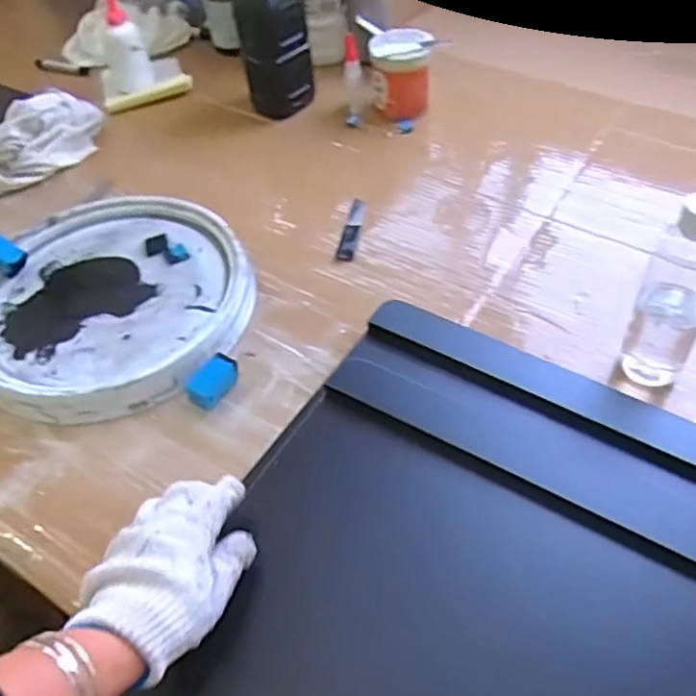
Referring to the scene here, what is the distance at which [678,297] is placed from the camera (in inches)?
22.55

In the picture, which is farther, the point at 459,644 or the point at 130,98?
the point at 130,98

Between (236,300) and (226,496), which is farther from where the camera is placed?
(236,300)

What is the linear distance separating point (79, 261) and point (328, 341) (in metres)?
0.31

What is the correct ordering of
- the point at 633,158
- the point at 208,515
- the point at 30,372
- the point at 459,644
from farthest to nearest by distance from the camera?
the point at 633,158, the point at 30,372, the point at 459,644, the point at 208,515

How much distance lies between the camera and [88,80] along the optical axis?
110.4cm

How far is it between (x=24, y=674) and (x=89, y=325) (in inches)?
16.06

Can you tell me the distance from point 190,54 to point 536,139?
2.016 feet

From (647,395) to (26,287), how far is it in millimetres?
651

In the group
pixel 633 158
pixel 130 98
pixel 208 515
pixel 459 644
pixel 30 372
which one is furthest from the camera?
pixel 130 98

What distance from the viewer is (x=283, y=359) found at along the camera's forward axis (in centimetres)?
66.6

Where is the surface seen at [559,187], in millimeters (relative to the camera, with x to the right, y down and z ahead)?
(264, -200, 834)

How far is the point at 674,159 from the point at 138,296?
691 mm

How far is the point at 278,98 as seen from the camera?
3.140 ft

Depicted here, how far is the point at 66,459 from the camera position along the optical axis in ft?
1.98

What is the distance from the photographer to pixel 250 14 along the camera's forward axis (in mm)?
873

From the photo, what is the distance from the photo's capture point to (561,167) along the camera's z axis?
2.827 feet

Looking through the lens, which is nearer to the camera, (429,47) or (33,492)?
(33,492)

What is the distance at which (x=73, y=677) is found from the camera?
0.35 metres

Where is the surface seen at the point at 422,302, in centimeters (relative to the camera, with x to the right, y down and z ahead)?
(7.9, -4.8, 70.8)

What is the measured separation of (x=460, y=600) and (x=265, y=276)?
0.39m

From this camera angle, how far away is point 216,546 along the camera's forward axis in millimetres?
457

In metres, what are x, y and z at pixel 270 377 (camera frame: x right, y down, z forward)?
(-0.076, 0.029, 0.651)
